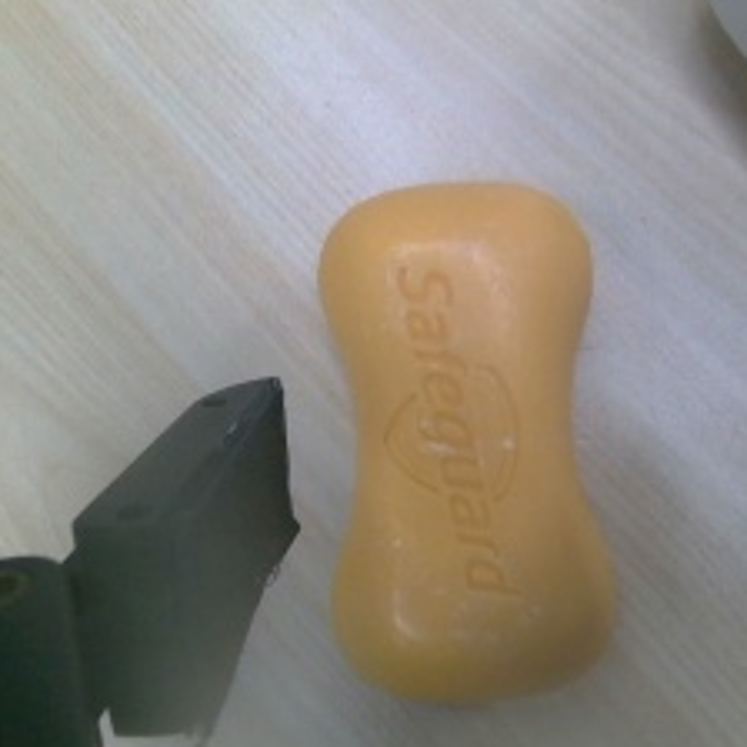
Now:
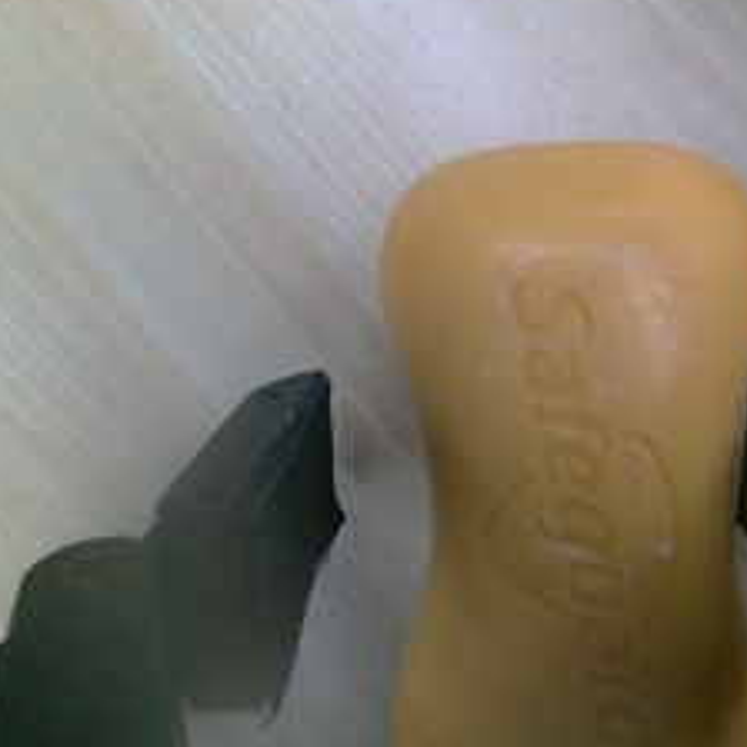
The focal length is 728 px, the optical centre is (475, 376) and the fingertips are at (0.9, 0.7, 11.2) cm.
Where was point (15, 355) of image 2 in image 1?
[58, 360]
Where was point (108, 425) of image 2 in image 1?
[124, 407]
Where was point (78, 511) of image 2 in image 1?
[99, 475]
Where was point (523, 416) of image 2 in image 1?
[407, 356]
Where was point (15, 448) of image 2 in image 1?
[53, 428]
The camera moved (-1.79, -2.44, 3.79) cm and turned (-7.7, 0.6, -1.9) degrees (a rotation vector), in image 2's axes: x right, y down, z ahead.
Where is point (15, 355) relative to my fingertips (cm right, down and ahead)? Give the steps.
In image 1: (58, 360)
Lens distortion: small
Corrected for the turn = (58, 360) rotated by (7.7, -0.6, 1.9) degrees = (45, 247)
Parallax in y = 247 − 355 = -108 px
Pixels from centre = 247 − 376 = -129 px
Depth = (focal length × move down − pixels from centre × move ahead) ÷ parallax = (728 × (-2.44) − (-129) × 3.79) ÷ (-108) = (-1776.32 − (-488.91)) ÷ (-108) = -1287.41 ÷ (-108) = 11.9 cm
Right of the camera = (x − centre x) × depth ÷ focal length = (15 − 475) × 11.9 ÷ 728 = -7.5 cm
Down from the camera = (y − centre y) × depth ÷ focal length = (355 − 376) × 11.9 ÷ 728 = -0.3 cm
From the fingertips = (right, down, depth) − fingertips = (-7.5, -0.3, 11.9) − (0.9, 0.7, 11.2) = (-8.4, -1.0, 0.7) cm
Between the fingers? no
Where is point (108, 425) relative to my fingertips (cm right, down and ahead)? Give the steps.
In image 1: (124, 407)
Lens distortion: small
Corrected for the turn = (124, 407) rotated by (7.7, -0.6, 1.9) degrees = (114, 297)
Parallax in y = 297 − 425 = -128 px
Pixels from centre = 297 − 376 = -79 px
Depth = (focal length × move down − pixels from centre × move ahead) ÷ parallax = (728 × (-2.44) − (-79) × 3.79) ÷ (-128) = (-1776.32 − (-299.41)) ÷ (-128) = -1476.91 ÷ (-128) = 11.5 cm
Right of the camera = (x − centre x) × depth ÷ focal length = (108 − 475) × 11.5 ÷ 728 = -5.8 cm
Down from the camera = (y − centre y) × depth ÷ focal length = (425 − 376) × 11.5 ÷ 728 = 0.8 cm
From the fingertips = (right, down, depth) − fingertips = (-5.8, 0.8, 11.5) − (0.9, 0.7, 11.2) = (-6.7, 0.1, 0.3) cm
Between the fingers? no
